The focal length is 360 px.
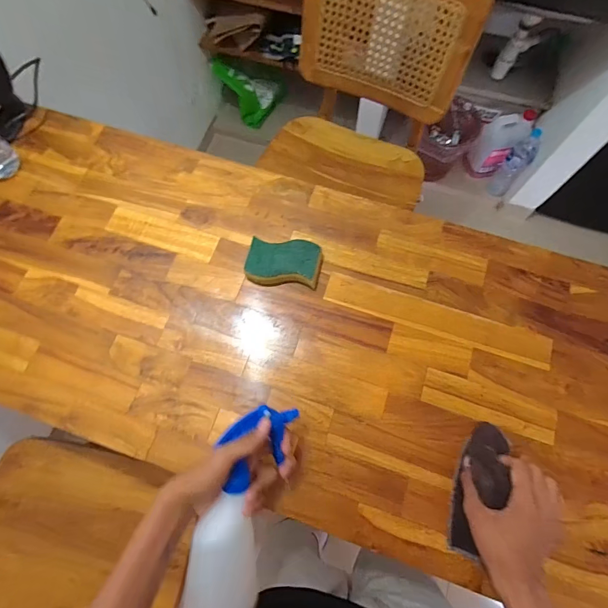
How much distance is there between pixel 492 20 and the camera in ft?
4.043

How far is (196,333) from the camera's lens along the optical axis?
21.36 inches

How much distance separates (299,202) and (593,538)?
0.622 metres

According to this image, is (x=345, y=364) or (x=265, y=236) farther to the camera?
(x=265, y=236)

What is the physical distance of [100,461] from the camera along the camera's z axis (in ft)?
2.455

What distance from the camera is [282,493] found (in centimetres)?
46.3

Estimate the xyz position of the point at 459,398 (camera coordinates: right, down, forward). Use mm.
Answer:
(220, 134, 505)

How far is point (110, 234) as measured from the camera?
0.605m

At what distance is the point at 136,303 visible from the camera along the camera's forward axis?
559mm

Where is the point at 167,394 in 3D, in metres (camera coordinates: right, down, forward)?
(-0.196, 0.130, 0.512)

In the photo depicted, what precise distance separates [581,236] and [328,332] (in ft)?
5.198

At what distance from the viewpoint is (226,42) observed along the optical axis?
1.460 meters

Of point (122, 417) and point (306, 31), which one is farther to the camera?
point (306, 31)

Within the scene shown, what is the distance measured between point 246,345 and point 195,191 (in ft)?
0.971

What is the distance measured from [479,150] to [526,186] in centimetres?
25.2

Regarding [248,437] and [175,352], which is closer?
[248,437]

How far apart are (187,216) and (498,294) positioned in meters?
0.524

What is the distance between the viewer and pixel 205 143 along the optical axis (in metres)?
1.788

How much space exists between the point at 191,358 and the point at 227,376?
0.061 m

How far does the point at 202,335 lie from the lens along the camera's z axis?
21.32 inches

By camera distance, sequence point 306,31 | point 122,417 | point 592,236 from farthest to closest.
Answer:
point 592,236 > point 306,31 > point 122,417

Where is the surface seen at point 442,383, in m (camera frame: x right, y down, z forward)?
(0.199, 0.114, 0.511)

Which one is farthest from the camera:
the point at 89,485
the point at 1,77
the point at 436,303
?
the point at 89,485
